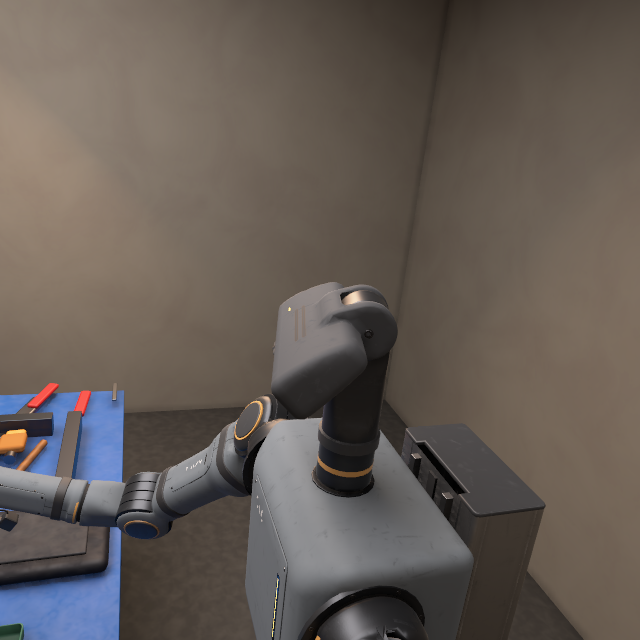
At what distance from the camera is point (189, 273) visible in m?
3.091

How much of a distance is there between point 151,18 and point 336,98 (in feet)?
3.138

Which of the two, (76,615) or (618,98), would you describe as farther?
(618,98)

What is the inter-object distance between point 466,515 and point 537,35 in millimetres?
2325

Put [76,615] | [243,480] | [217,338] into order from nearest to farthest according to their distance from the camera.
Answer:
1. [243,480]
2. [76,615]
3. [217,338]

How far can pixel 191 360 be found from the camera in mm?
3271

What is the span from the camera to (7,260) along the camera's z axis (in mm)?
2804

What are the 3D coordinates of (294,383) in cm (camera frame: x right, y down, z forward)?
(-2.1, 5.2, 47.1)

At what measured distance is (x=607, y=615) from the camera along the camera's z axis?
6.593ft

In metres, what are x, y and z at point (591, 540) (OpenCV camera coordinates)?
(0.980, 0.796, 2.078)

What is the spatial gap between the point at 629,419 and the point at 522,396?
0.552m

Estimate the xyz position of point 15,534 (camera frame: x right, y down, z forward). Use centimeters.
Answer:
(-67.4, 47.5, 127.5)

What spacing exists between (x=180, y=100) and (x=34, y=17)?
2.229 ft

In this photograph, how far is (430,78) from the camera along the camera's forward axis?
3.101 meters

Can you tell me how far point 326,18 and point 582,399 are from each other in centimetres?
213.7

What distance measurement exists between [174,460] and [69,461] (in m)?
1.415

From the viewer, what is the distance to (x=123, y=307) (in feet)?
10.010

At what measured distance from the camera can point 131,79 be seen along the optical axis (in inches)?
105.76

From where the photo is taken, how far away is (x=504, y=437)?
8.402 feet

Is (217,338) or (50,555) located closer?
(50,555)

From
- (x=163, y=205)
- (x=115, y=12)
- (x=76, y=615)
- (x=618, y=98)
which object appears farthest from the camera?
(x=163, y=205)

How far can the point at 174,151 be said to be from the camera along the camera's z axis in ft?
9.358

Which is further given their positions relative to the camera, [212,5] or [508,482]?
[212,5]
